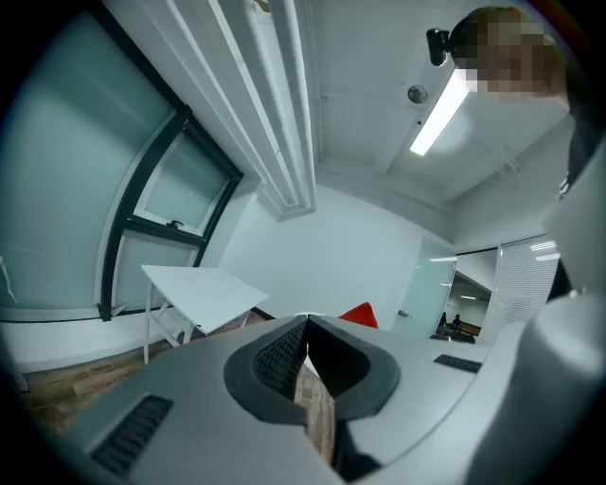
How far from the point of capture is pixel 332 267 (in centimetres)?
214.2

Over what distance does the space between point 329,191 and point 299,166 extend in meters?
1.10

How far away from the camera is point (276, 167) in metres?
1.54

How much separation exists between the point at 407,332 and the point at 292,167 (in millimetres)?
2924

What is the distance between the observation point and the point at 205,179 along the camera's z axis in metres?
1.16

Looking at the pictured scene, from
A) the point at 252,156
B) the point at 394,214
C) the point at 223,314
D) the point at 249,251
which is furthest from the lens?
the point at 394,214

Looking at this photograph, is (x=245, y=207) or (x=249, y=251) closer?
(x=245, y=207)

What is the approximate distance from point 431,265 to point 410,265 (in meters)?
0.43

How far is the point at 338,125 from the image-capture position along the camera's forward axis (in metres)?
1.89

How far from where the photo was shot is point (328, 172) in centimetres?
253.3

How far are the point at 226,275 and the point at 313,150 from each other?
7.551 ft

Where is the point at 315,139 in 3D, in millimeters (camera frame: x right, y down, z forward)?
(179, -1719, 2064)

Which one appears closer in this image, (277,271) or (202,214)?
(202,214)

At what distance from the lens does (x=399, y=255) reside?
2.06m

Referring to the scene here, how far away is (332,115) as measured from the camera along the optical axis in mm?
1733

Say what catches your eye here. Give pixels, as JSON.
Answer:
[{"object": "watermelon", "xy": [361, 314]}]

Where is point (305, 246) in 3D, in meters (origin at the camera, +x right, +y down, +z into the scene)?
(0.007, 0.055, 2.256)

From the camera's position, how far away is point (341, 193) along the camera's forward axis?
2397 millimetres
